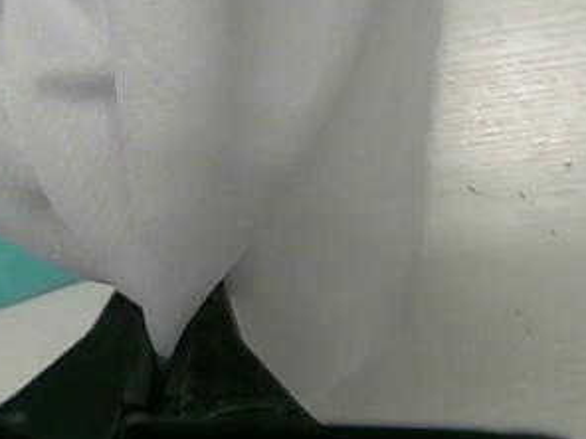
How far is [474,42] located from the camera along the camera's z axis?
1.059 feet

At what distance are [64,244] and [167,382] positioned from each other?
5.2cm

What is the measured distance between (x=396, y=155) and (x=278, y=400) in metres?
0.247

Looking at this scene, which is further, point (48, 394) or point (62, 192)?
point (62, 192)

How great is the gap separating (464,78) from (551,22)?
3.9cm

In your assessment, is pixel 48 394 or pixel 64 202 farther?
pixel 64 202

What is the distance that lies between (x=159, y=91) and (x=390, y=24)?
0.705 ft

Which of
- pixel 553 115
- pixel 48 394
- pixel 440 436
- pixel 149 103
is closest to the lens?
pixel 440 436

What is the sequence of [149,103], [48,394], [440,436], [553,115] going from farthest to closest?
[553,115] > [149,103] > [48,394] > [440,436]

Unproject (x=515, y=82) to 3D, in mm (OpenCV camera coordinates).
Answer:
(88, -55, 320)

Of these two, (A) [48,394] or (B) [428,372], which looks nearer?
(A) [48,394]

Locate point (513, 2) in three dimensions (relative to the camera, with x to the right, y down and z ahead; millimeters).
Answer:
(88, -87, 319)

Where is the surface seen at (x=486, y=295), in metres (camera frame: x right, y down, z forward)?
(0.078, 0.031, 0.327)

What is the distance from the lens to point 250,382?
92 mm

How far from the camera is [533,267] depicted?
12.69 inches

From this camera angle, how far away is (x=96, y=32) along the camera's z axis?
11.7cm

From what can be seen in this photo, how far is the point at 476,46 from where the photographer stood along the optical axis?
32.3 cm

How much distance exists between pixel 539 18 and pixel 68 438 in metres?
0.290

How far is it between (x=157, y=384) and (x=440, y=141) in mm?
252

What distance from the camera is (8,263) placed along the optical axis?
342mm

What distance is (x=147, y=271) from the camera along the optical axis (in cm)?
12.4

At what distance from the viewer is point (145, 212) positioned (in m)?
0.121

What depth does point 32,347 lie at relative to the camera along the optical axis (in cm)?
36.9
